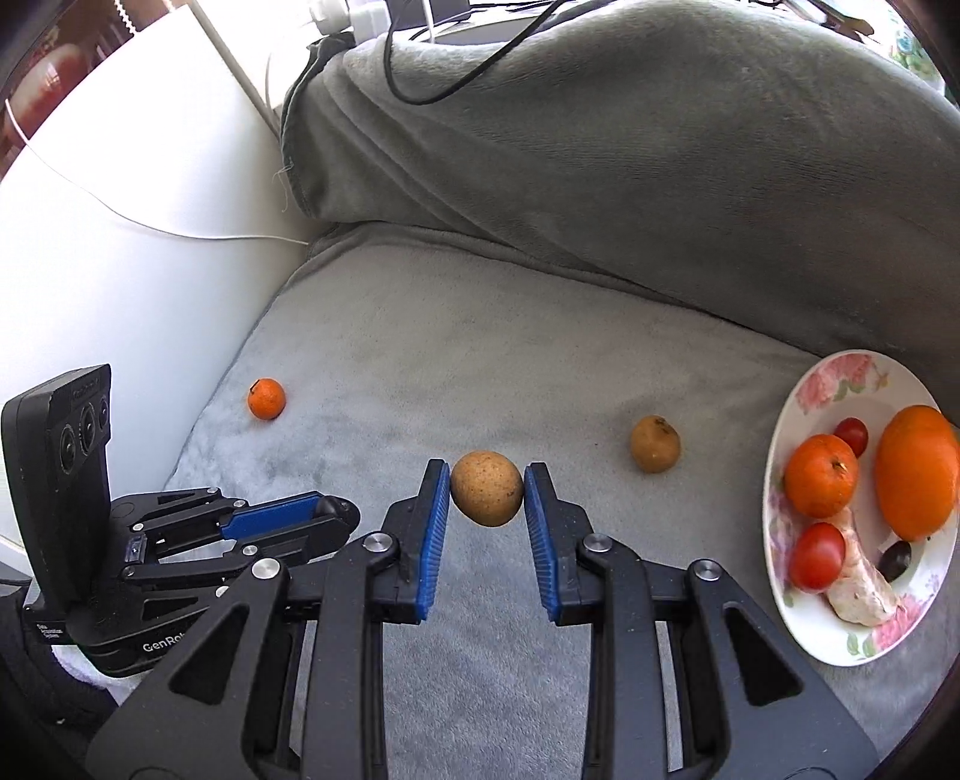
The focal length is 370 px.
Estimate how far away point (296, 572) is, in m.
0.07
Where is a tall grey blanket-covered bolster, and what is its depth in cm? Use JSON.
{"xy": [738, 164], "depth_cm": 11.0}
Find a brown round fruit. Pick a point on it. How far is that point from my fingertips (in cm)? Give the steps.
Where the fingertips would meet: at (485, 480), depth ≈ 12.9 cm
Brown round fruit: at (485, 480), depth ≈ 11.5 cm
Ahead = object depth - fingertip depth = 11.5 - 12.9 = -1.4 cm
Right of the fingertips ≈ 0.0 cm
Down from the fingertips ≈ -0.4 cm
Total distance = √(ahead² + right² + down²) = √((-1.4)² + 0.0² + (-0.4)²) = 1.5 cm
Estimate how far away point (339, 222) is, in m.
0.36
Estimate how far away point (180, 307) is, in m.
0.29
